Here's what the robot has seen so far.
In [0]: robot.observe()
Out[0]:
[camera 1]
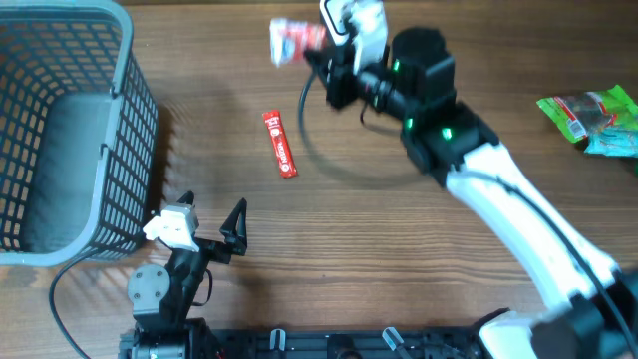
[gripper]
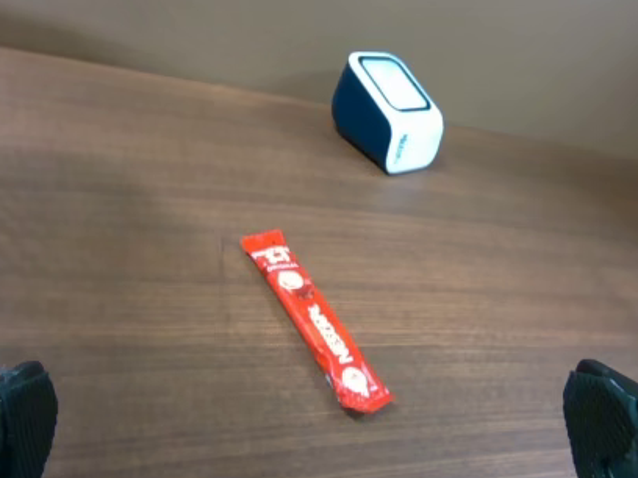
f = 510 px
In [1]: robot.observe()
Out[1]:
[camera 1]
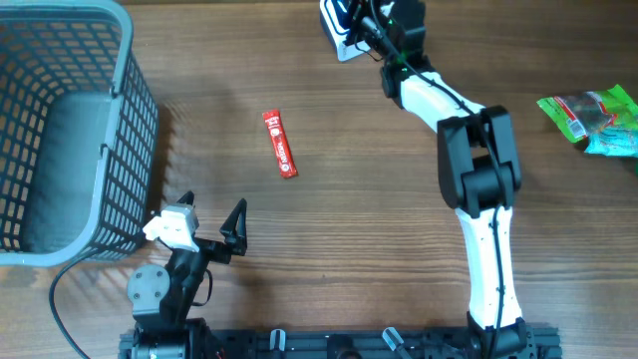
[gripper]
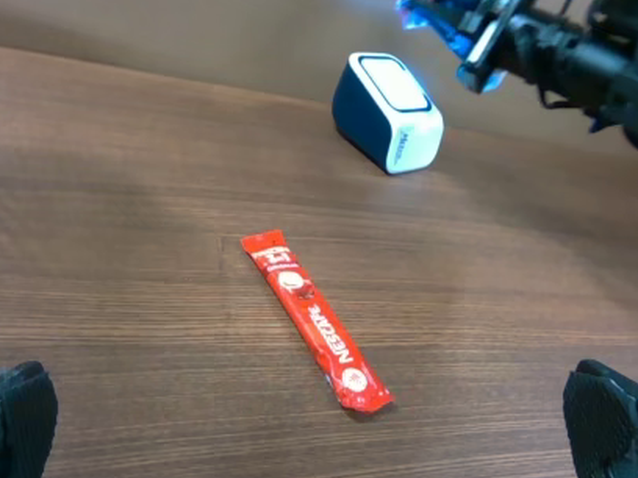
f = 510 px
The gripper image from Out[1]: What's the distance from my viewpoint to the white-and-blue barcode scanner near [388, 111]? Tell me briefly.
About 51.6 centimetres from the camera.
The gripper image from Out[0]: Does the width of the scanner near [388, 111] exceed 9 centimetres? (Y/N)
Y
